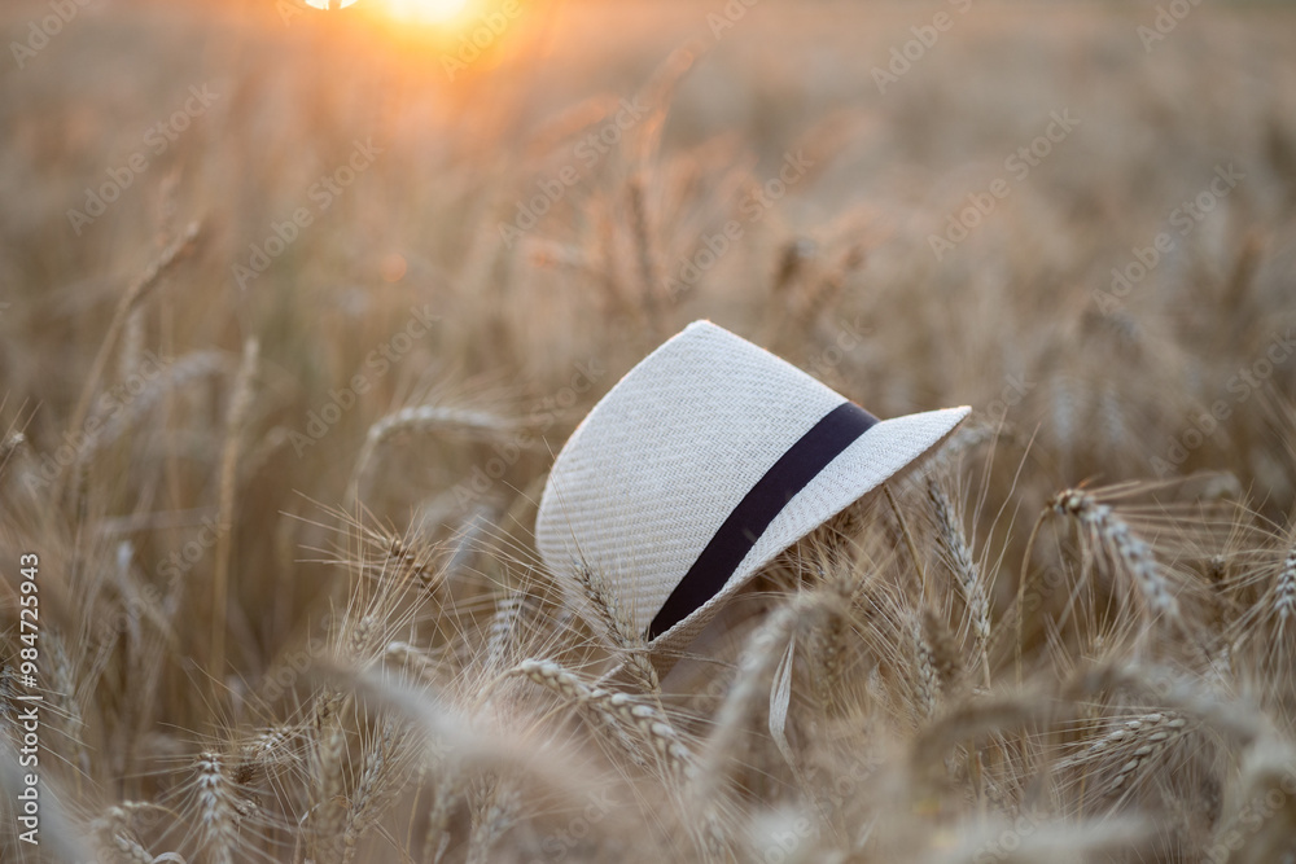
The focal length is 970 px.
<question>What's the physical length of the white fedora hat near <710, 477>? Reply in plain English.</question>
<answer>Estimated 27.6 centimetres.</answer>
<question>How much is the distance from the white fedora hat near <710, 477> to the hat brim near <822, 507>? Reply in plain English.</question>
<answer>Around 7.1 centimetres.</answer>
